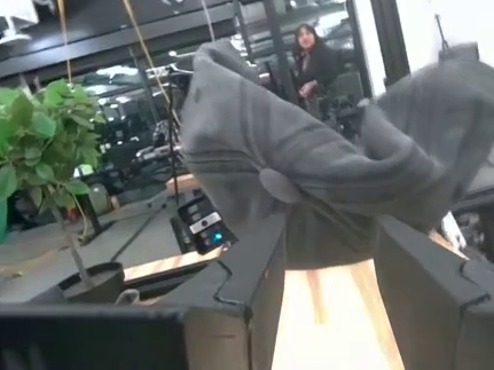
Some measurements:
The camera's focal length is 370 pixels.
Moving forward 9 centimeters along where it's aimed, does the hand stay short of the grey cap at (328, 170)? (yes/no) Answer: no
